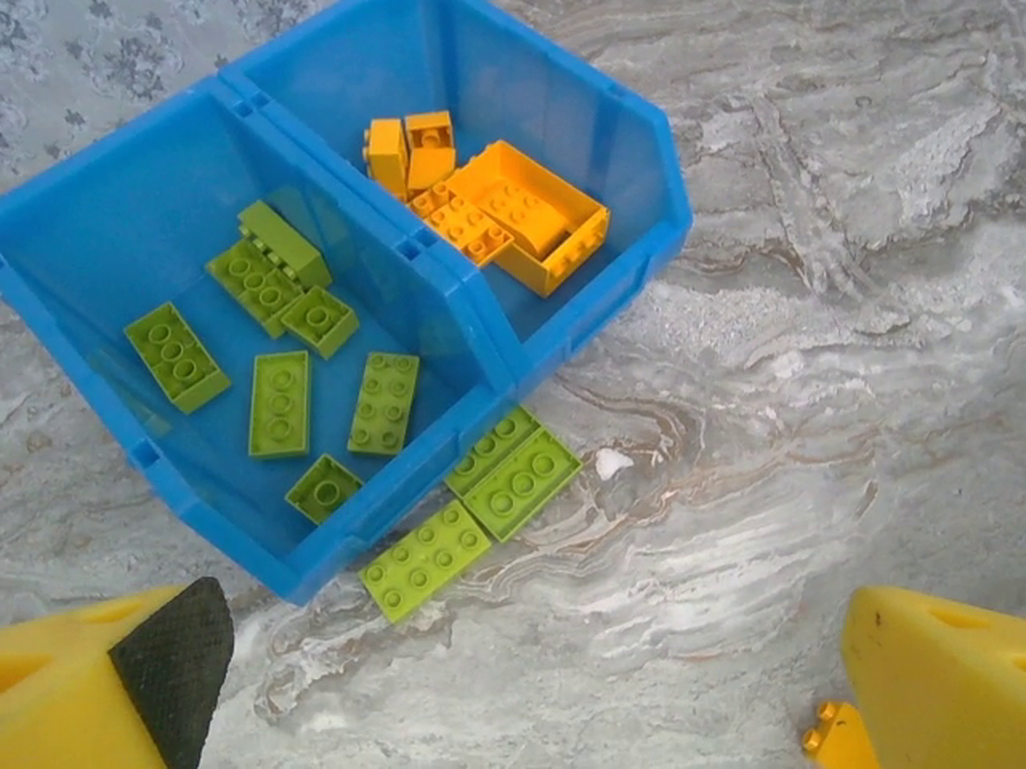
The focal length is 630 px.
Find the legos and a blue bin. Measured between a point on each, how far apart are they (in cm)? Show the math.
Legos: pixel (279, 404), depth ≈ 37.1 cm
Blue bin: pixel (96, 225), depth ≈ 34.3 cm
Difference across the image ≈ 13.6 cm
Depth difference = 37.1 − 34.3 = 2.8 cm
Distance = √(difference across the image² + depth difference²) = √(13.6² + 2.8²) = 13.9 cm
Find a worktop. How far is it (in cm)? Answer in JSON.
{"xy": [834, 369], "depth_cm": 39.6}
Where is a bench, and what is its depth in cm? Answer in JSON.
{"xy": [834, 321], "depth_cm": 41.2}
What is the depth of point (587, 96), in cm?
35.5
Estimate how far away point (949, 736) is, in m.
0.070
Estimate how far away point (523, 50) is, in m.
0.368
